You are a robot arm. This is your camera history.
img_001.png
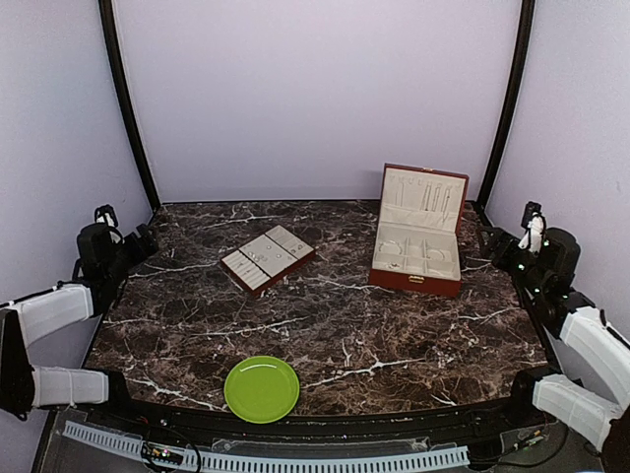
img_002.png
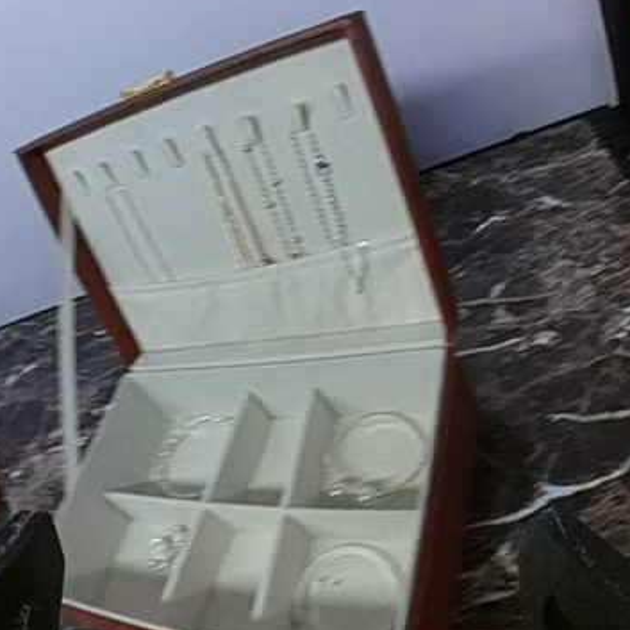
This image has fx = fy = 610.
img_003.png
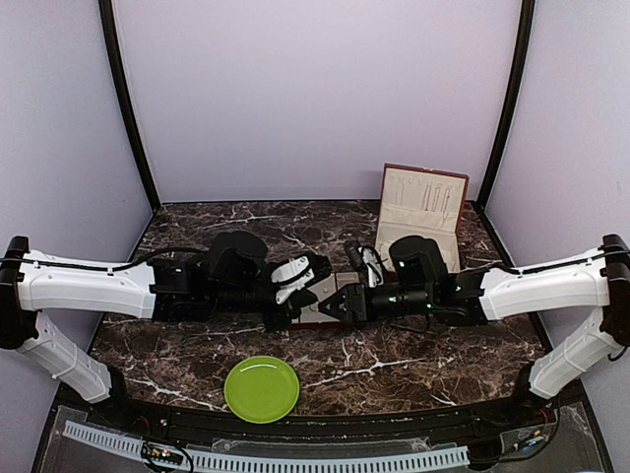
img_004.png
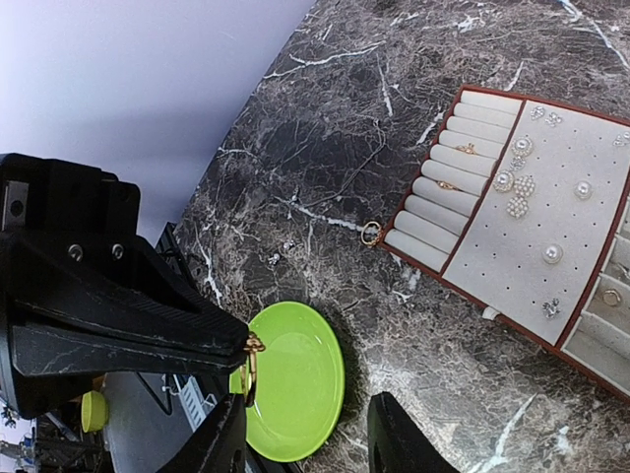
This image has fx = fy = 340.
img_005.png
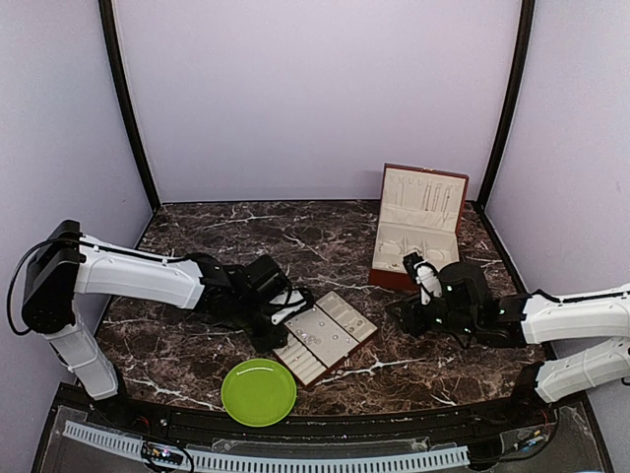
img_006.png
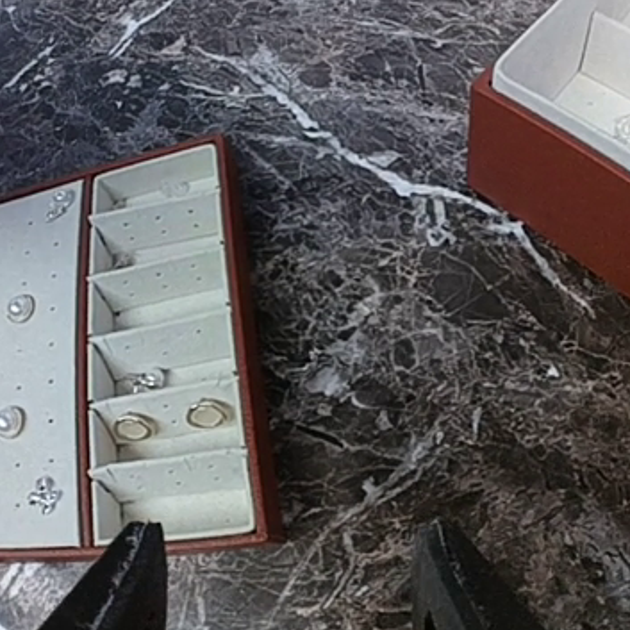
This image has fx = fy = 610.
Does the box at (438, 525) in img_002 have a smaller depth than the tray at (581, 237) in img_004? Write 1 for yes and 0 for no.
0

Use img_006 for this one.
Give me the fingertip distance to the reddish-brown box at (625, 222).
0.143 m

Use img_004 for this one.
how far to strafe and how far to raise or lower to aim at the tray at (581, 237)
0.158 m right, then 0.022 m up

